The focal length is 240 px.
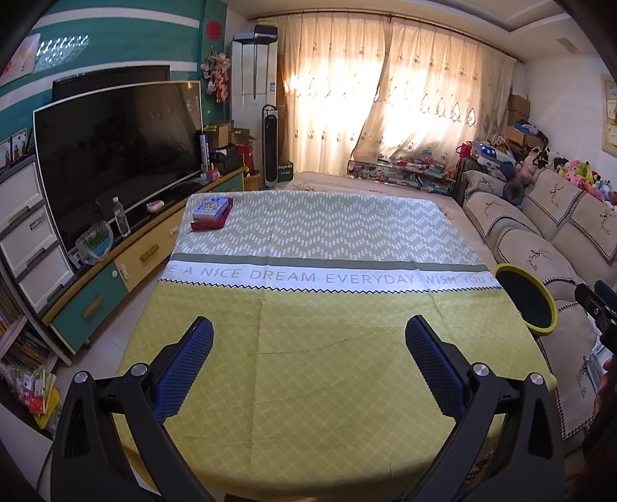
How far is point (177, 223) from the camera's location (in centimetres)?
141.3

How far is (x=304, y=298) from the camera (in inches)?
12.35

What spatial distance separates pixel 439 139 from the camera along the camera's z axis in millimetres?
2320

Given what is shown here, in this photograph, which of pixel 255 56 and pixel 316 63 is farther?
pixel 316 63

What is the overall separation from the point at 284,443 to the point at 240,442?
4.0 cm

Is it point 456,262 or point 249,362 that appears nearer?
point 249,362

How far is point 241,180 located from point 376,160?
1.621 meters

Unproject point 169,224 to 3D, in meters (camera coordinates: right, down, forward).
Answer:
(-0.883, -0.196, 1.346)

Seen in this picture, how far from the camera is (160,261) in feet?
4.336

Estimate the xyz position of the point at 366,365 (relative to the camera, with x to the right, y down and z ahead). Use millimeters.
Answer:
(66, 121, 232)

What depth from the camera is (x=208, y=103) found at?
1909 millimetres

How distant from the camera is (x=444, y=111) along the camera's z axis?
2093 mm

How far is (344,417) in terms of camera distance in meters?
0.184

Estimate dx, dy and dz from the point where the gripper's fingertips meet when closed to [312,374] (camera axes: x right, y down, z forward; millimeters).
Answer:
(7, 89, 93)

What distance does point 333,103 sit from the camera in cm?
241.9

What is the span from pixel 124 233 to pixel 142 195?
0.430m

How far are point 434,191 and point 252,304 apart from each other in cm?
262.0

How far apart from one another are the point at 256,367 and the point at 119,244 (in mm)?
1234

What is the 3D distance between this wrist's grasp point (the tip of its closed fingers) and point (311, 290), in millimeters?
196

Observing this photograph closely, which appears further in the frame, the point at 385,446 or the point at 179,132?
the point at 179,132

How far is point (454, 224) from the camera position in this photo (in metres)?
1.712

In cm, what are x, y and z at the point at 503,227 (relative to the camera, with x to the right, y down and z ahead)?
(140.4, -19.4, 124.9)

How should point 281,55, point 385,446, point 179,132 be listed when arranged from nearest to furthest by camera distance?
point 385,446, point 179,132, point 281,55

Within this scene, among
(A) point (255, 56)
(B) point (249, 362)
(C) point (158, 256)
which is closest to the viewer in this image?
(B) point (249, 362)

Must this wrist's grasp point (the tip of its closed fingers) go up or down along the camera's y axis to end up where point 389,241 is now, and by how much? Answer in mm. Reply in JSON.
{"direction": "up", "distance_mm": 60}

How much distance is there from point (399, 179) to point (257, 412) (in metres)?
2.693

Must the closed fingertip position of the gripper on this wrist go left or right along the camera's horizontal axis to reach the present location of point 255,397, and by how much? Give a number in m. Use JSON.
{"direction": "left", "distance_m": 0.050}
